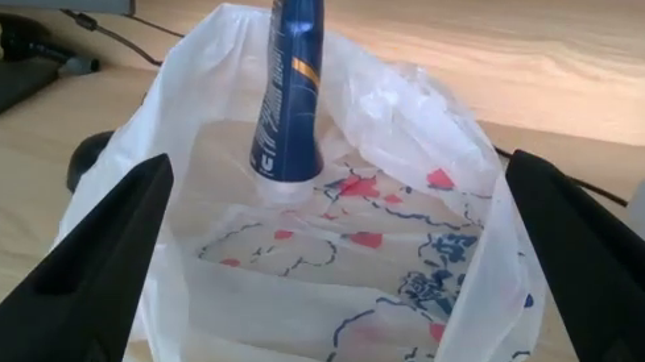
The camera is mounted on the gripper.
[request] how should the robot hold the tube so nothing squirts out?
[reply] grip it gently, don't squeeze hard
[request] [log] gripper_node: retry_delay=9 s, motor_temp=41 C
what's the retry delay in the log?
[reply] the retry delay is 9 s.
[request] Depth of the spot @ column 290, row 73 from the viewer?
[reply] About 0.272 meters
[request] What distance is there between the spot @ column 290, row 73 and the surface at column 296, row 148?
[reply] About 0.052 meters
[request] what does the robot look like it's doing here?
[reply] it seems to be putting a blue tube into a plastic bag, or taking it out.
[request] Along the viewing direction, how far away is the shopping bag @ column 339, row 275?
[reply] About 0.273 meters
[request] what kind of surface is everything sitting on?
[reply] a light wood-grain surface
